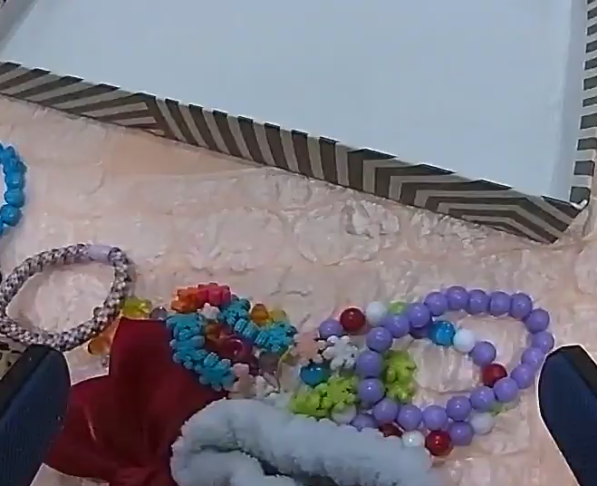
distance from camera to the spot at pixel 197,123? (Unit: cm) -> Around 22.3 centimeters.
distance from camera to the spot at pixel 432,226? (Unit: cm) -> Around 22.5 centimeters.
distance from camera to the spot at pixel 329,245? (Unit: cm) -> Around 22.5 centimeters.
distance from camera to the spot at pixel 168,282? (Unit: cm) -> Around 22.5 centimeters.
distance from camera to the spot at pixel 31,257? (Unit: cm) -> Around 23.6 centimeters.
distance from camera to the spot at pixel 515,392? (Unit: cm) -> Around 18.6 centimeters.
